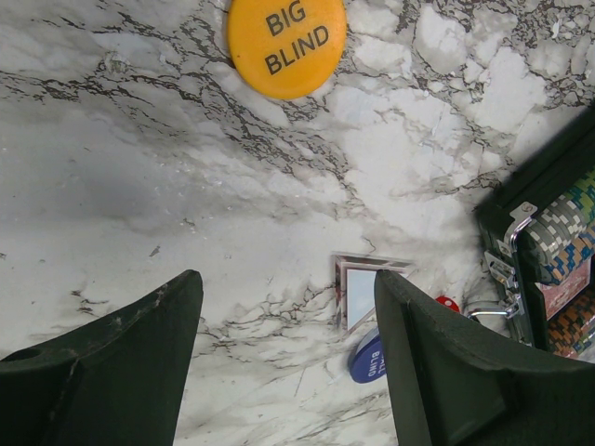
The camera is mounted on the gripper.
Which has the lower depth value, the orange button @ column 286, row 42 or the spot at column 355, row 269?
orange button @ column 286, row 42
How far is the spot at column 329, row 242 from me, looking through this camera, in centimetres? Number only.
22.3
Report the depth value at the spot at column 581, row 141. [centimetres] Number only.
25.4
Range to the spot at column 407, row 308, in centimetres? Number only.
10.3
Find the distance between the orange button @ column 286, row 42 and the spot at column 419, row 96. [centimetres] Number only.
8.1
